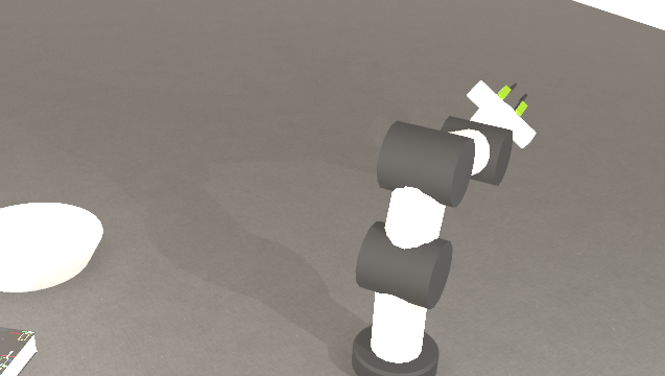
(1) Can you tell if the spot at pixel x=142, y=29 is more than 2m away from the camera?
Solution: yes
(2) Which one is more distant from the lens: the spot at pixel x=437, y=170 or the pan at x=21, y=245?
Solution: Probably the pan at x=21, y=245.
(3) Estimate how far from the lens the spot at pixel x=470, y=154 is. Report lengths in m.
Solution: Close to 1.06m.
